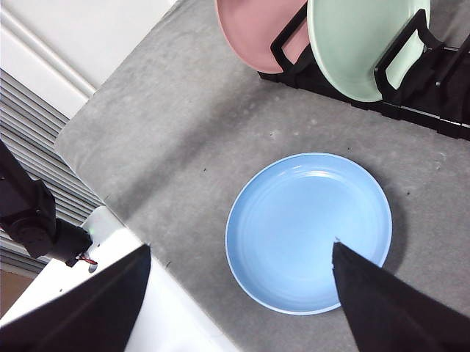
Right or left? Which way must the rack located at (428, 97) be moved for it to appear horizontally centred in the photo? left
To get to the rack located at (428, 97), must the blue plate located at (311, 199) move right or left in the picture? right
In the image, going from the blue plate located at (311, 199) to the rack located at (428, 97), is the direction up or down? up
